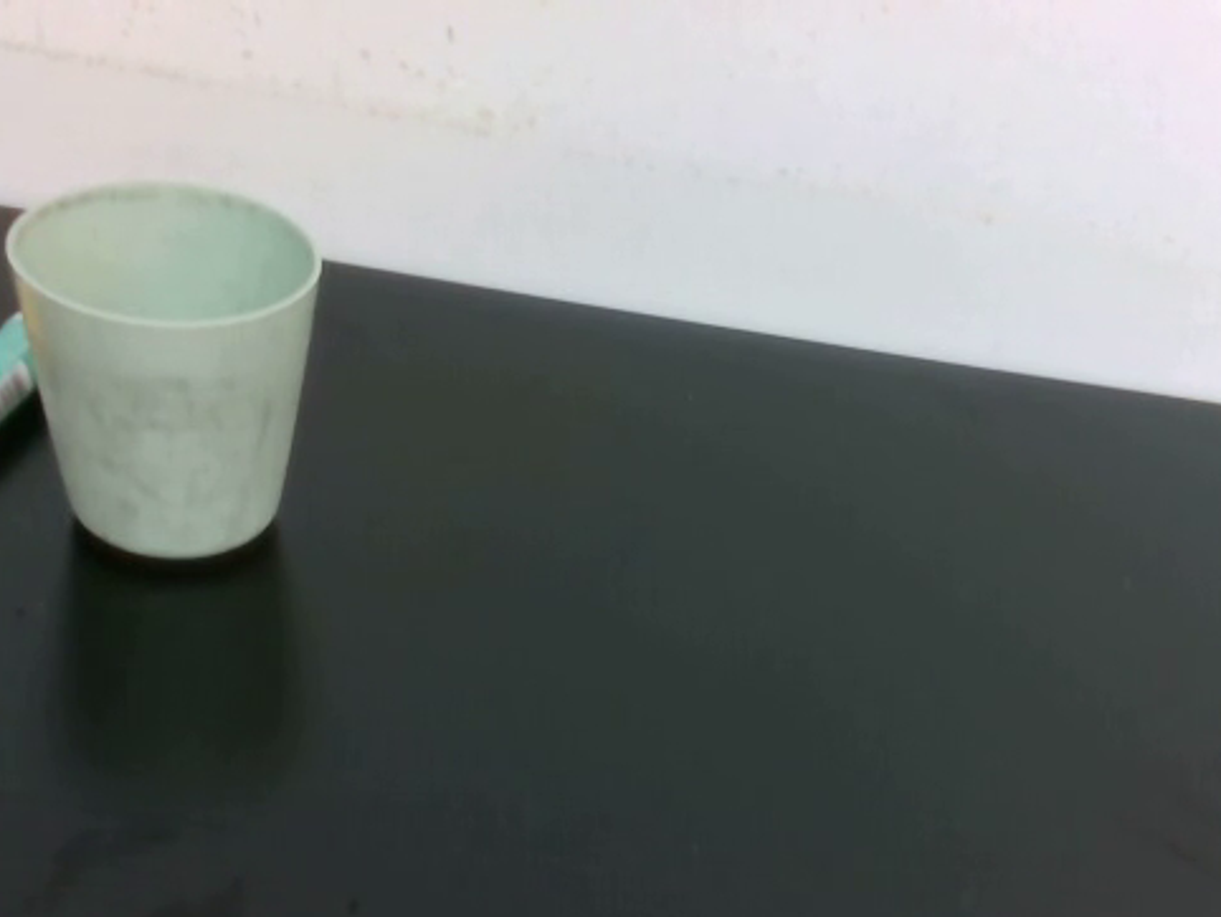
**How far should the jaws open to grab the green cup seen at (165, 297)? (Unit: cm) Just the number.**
7.3

